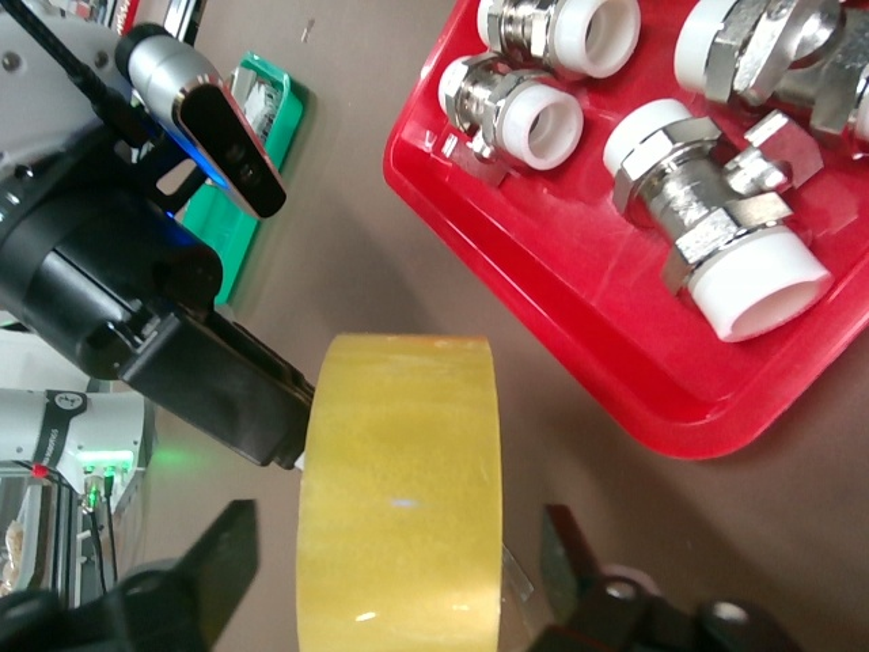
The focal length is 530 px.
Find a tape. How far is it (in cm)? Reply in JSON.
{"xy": [399, 463], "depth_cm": 13.5}
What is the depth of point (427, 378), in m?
0.150
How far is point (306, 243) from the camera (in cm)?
55.9
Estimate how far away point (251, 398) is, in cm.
19.3
